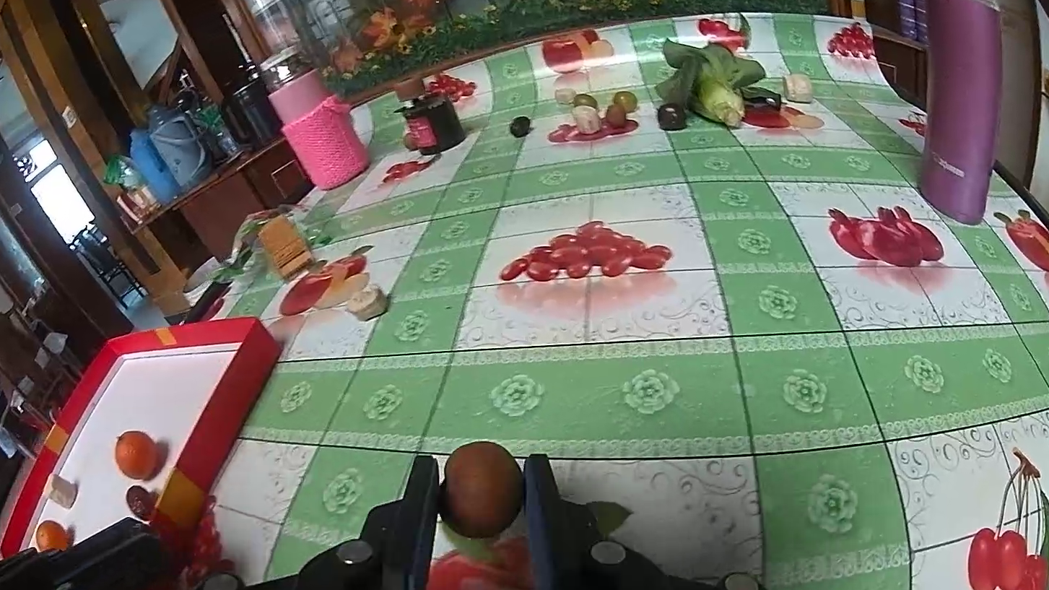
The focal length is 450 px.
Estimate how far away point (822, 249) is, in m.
0.183
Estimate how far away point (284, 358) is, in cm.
27.6
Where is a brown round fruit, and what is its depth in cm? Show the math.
Location: (484, 479)
Edge pixels: (478, 537), (487, 441)
Size in the image = √((487 - 478)² + (537 - 441)²) = 96 px
Real size ≈ 2.7 cm
Distance = focal length · real size / size in the image = 450 · 2.7 / 96 = 12.7 cm
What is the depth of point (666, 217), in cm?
24.1
